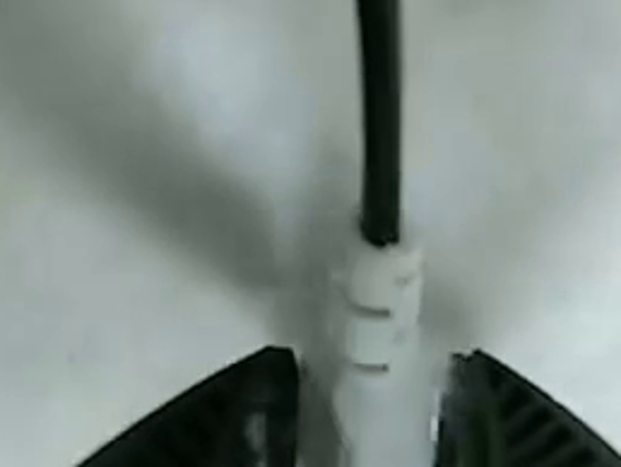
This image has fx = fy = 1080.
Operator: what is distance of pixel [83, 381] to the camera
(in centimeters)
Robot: ~14.5 cm
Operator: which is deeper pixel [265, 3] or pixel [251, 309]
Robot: pixel [251, 309]
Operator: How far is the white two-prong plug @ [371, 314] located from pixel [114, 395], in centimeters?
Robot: ~4.7 cm
